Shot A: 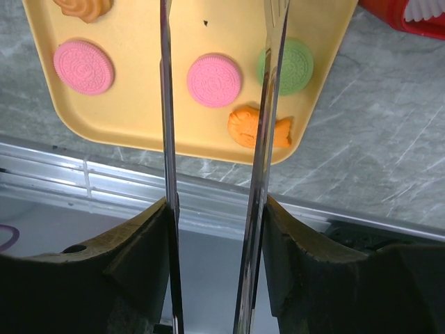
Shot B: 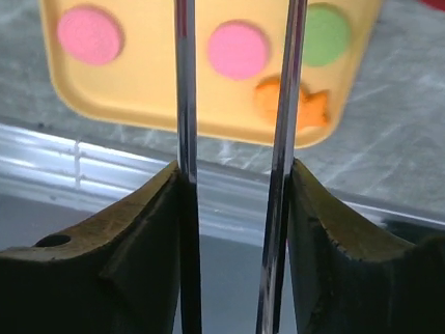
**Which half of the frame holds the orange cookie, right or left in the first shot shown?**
left

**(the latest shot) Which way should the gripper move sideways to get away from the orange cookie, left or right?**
left

